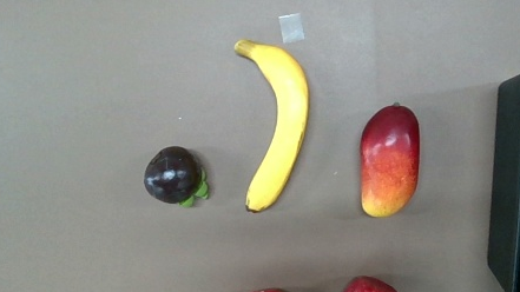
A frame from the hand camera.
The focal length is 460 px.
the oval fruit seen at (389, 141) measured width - 6.0 cm
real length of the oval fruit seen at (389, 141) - 11.5 cm
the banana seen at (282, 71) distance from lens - 48.7 cm
